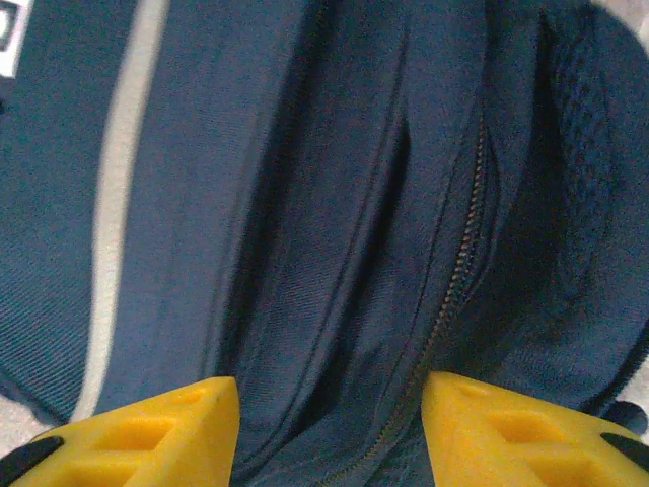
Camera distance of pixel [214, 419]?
3.0 inches

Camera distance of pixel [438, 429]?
3.3 inches

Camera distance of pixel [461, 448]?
2.7 inches

